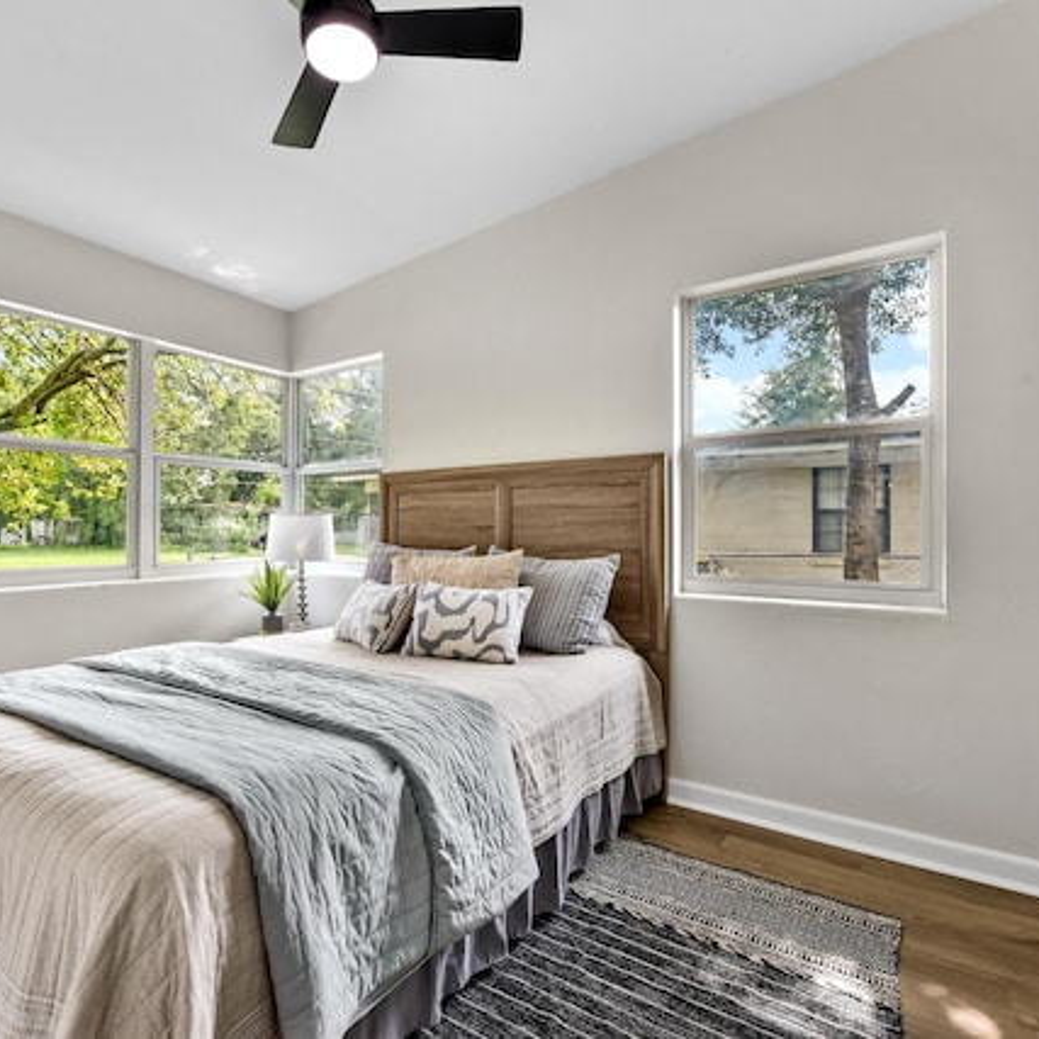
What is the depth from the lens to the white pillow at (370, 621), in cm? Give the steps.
Opposite edges: (337, 618), (411, 618)
Actual span across the line of sight ≈ 30.9 cm
Apparent span = 411 − 337 = 74 px
Focal length ≈ 670 px
Distance = focal length × actual span / apparent span = 670 × 30.9 / 74 = 279.8 cm
